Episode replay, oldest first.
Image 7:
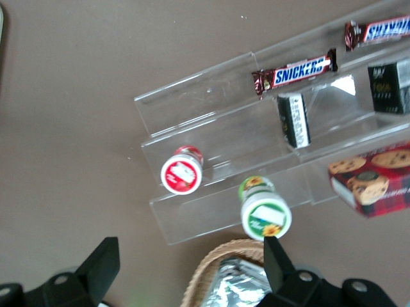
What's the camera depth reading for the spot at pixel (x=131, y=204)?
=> It's 53.6 cm away.
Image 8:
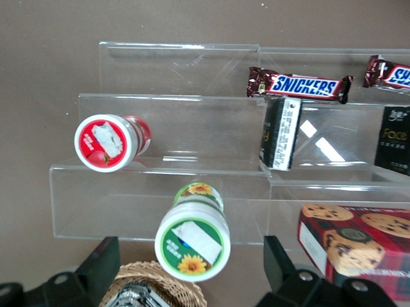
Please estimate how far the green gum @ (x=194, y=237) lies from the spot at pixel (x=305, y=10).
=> Around 37.1 cm, point to point.
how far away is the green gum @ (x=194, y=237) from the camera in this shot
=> Approximately 17.4 cm.
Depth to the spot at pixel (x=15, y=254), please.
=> 43.0 cm, roughly.
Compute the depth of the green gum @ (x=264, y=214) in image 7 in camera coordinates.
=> About 27.8 cm.
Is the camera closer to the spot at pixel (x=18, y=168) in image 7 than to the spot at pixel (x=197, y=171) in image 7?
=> Nope.
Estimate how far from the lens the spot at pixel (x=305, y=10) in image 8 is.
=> About 36.7 cm.
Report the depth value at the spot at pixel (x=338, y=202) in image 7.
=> Depth: 51.7 cm.
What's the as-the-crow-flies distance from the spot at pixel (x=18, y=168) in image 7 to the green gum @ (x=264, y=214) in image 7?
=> I get 53.5 cm.
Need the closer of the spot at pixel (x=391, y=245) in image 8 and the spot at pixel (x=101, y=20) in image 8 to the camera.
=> Looks like the spot at pixel (x=391, y=245) in image 8.
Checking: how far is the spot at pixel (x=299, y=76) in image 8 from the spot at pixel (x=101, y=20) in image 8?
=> It comes to 30.5 cm.
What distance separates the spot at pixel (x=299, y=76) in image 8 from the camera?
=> That's 33.5 cm.
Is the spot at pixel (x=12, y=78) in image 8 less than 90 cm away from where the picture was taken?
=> Yep.
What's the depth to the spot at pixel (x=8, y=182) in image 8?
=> It's about 41.2 cm away.
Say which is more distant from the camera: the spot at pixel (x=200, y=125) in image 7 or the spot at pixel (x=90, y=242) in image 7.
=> Farther: the spot at pixel (x=90, y=242) in image 7
